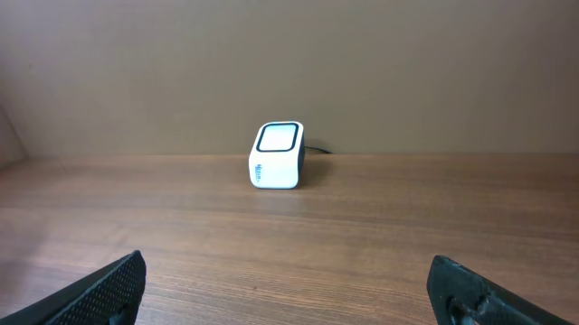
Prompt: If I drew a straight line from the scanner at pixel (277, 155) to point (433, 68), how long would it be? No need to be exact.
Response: They're about 32 centimetres apart.

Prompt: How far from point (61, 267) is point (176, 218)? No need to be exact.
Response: Best guess: 16 centimetres.

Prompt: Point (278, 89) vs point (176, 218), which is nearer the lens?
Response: Pretty sure it's point (176, 218).

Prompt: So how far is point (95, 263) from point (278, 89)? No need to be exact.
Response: Close to 43 centimetres.

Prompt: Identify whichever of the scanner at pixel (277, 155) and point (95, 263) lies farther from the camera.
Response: The scanner at pixel (277, 155) sits farther back.

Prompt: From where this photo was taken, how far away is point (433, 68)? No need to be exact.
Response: Around 52 centimetres.

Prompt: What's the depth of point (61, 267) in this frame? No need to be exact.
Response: It's roughly 40 centimetres from the lens.

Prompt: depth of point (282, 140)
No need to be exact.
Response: Somewhere near 54 centimetres.

